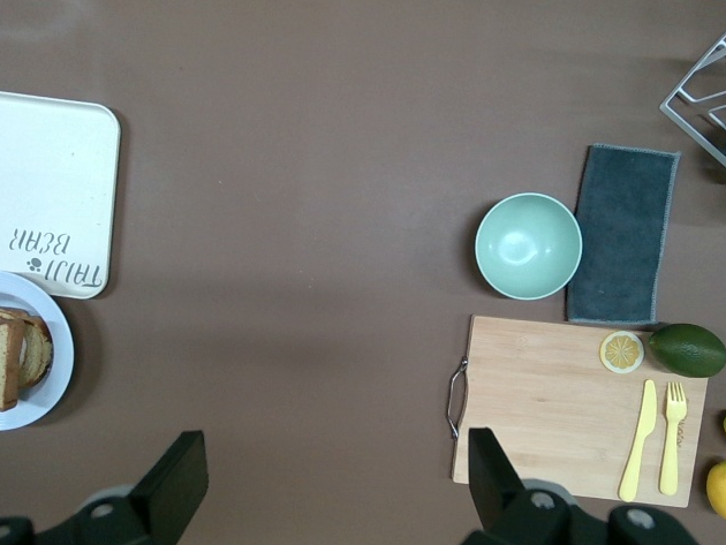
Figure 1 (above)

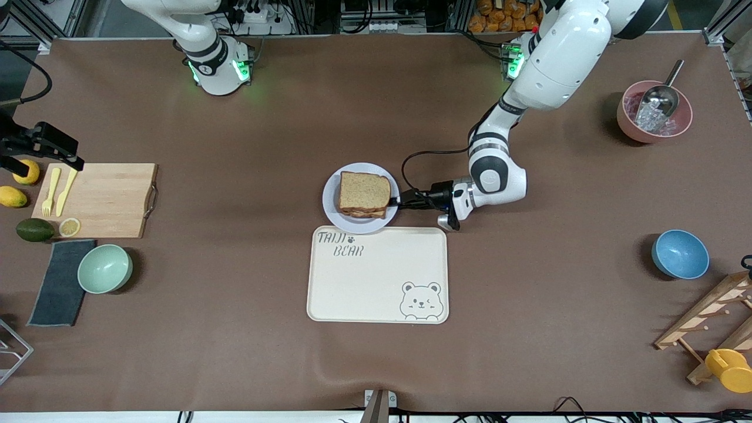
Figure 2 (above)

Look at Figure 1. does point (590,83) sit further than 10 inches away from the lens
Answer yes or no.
yes
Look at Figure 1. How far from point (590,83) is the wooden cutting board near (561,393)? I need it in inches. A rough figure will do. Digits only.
16
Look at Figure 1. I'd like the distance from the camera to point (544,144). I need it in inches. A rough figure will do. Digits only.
23
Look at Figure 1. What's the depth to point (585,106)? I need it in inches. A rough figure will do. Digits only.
23
